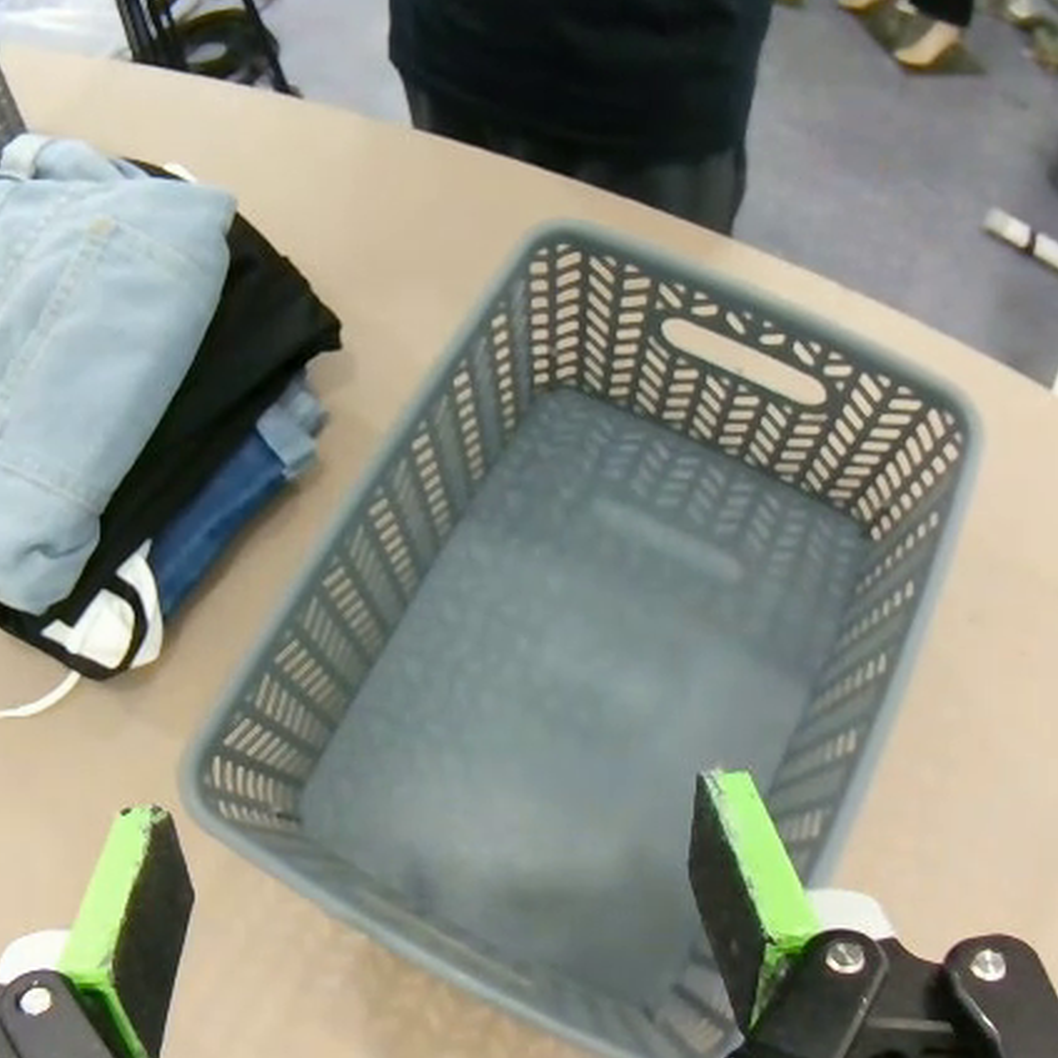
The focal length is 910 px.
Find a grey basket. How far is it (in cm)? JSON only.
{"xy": [620, 570], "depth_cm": 46.0}
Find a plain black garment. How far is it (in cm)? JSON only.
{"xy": [620, 58], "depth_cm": 59.1}
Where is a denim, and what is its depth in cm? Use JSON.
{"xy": [48, 323], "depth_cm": 39.1}
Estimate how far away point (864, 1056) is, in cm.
8.9
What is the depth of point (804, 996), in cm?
8.7
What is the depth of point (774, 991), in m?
0.097
